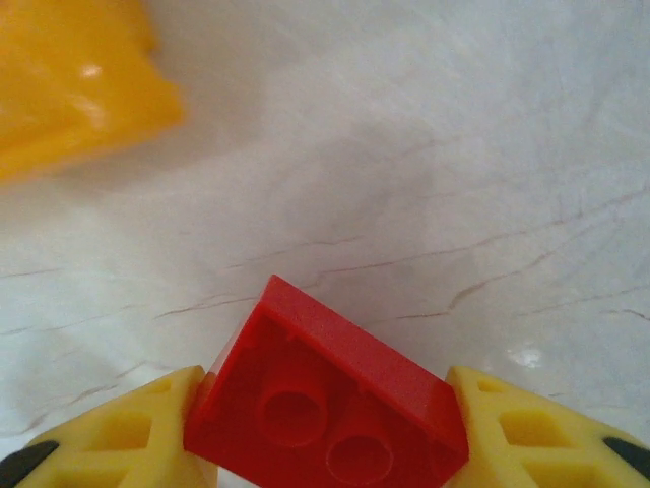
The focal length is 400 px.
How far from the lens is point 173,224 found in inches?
4.31

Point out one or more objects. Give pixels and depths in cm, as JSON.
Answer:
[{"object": "red lego", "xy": [325, 407], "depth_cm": 7.0}]

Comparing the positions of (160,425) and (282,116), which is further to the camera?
(282,116)

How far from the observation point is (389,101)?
9.7 centimetres

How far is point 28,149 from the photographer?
7.4cm

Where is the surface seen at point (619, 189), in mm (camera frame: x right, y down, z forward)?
(71, -13, 94)

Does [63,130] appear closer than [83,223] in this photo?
Yes

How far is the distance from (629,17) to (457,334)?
82 mm

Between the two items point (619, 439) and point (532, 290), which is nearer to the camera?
point (619, 439)

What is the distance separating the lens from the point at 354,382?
7.4cm

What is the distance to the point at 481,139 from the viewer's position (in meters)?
0.096

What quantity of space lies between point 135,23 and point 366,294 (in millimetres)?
88

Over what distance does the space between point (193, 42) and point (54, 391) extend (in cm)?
11.4

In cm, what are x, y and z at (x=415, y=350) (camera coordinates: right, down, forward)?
(2.6, 2.8, 10.8)

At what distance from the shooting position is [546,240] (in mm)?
98

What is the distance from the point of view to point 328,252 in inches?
4.16

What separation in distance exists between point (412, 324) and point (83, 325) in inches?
3.81

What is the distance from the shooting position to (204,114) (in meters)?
0.103
